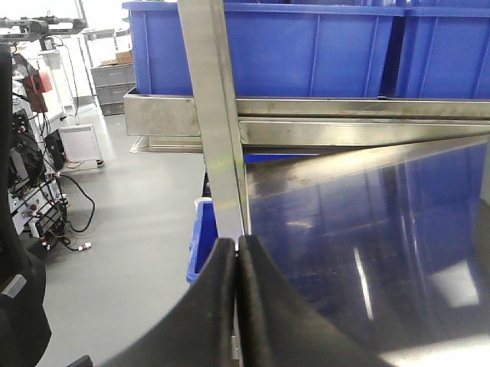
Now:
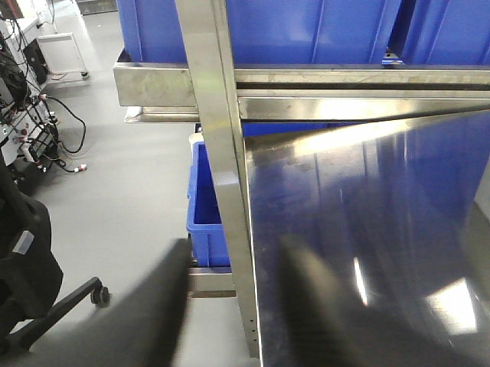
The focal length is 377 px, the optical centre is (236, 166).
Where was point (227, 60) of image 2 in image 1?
[229, 86]
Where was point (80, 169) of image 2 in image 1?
[84, 247]
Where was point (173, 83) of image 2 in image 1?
[178, 112]
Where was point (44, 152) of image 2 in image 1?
[51, 228]
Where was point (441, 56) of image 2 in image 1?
[432, 92]
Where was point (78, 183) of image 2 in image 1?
[80, 262]
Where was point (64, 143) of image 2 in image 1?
[72, 223]
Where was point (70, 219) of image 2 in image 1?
[67, 296]
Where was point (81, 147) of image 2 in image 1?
[88, 227]
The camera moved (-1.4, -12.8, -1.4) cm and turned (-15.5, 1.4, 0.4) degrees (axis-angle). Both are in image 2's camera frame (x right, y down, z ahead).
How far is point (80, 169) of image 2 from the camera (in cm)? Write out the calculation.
Match in image 1: (84, 247)
Lens distortion: small
Corrected for the turn = (84, 247) rotated by (15.5, -1.4, -0.4) degrees = (77, 145)
Shift in y = 145 - 169 = -24 px
Pixels from centre = 145 - 166 = -21 px
Depth = (focal length * move down - pixels from centre * move ahead) / shift = (377 * (-12.8) - (-21) * (-1.4)) / (-24) = (-4825.6 - 29.4) / (-24) = -4855 / (-24) = 202.3 cm
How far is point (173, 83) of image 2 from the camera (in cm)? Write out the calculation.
Match in image 1: (178, 112)
Lens distortion: small
Corrected for the turn = (178, 112) rotated by (15.5, -1.4, -0.4) degrees = (163, 1)
Shift in y = 1 - 83 = -82 px
Pixels from centre = 1 - 166 = -165 px
Depth = (focal length * move down - pixels from centre * move ahead) / shift = (377 * (-12.8) - (-165) * (-1.4)) / (-82) = (-4825.6 - 231) / (-82) = -5056.6 / (-82) = 61.7 cm
